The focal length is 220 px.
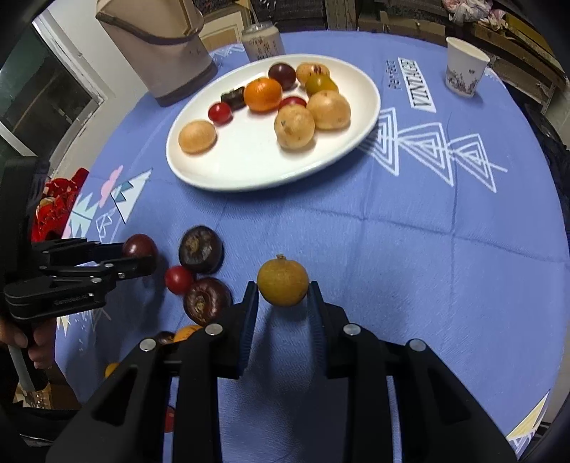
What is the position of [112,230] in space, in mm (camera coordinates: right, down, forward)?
(-252, -6, 254)

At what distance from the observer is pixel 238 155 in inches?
8.81

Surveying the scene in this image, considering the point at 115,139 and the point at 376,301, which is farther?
the point at 115,139

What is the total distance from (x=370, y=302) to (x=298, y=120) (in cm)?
16.1

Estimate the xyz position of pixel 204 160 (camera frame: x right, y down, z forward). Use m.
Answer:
(-0.090, -0.086, 0.233)

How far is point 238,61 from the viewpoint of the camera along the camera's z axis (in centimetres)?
35.3

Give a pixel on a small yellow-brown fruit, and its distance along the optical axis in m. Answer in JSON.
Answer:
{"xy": [282, 280], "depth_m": 0.110}

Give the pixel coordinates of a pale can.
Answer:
(263, 43)

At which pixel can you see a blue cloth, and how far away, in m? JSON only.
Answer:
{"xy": [410, 221], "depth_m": 0.159}

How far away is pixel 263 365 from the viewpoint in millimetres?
147

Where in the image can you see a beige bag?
(160,46)

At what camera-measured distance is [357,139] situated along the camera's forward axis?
0.158 meters

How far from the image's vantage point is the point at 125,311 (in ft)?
0.646

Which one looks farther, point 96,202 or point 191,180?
point 96,202

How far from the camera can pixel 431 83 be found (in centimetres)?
21.4

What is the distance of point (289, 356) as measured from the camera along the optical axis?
0.477ft

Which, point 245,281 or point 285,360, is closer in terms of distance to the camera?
point 285,360

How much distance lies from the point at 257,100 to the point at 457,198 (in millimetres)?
237

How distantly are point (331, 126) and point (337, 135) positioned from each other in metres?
0.012

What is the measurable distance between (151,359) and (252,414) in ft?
0.428

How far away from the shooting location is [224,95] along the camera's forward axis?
0.245 m

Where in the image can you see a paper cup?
[465,68]
